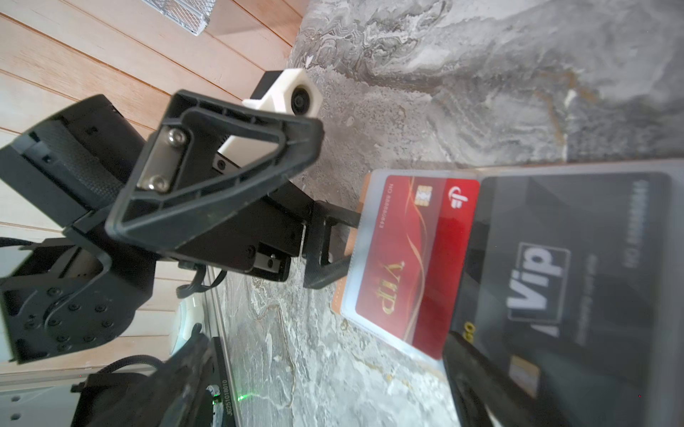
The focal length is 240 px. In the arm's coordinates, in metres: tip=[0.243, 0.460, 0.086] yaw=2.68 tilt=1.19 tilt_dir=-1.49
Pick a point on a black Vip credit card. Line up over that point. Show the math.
Black Vip credit card: pixel (556, 300)
Going straight down, the gripper lands at: (409, 341)
Error right in the image ≈ 0.064 m
Error up in the image ≈ 0.014 m
Image right, in the arm's axes = (cos(yaw), sin(yaw)) = (cos(2.68), sin(2.68)) = (-0.895, 0.445)
Image up, in the arm's axes = (-sin(yaw), cos(yaw)) = (-0.445, -0.895)
Move = error right * image right + error up * image up = 0.064 * (-0.895, 0.445) + 0.014 * (-0.445, -0.895) = (-0.064, 0.016) m
New position = tip + move = (0.243, 0.460) + (-0.064, 0.016) = (0.179, 0.476) m
Length of the move = sqrt((-0.064)^2 + 0.016^2) = 0.066 m
Lined up to begin with (within 0.02 m)? 0.066 >= 0.02, so no
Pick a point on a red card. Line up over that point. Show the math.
Red card: pixel (424, 223)
Going straight down, the gripper lands at: (409, 341)
Error right in the image ≈ 0.021 m
Error up in the image ≈ 0.056 m
Image right, in the arm's axes = (cos(yaw), sin(yaw)) = (cos(2.68), sin(2.68)) = (-0.895, 0.445)
Image up, in the arm's axes = (-sin(yaw), cos(yaw)) = (-0.445, -0.895)
Move = error right * image right + error up * image up = 0.021 * (-0.895, 0.445) + 0.056 * (-0.445, -0.895) = (-0.044, -0.041) m
New position = tip + move = (0.243, 0.460) + (-0.044, -0.041) = (0.199, 0.419) m
Length of the move = sqrt((-0.044)^2 + (-0.041)^2) = 0.060 m
Lined up to begin with (within 0.02 m)? 0.060 >= 0.02, so no
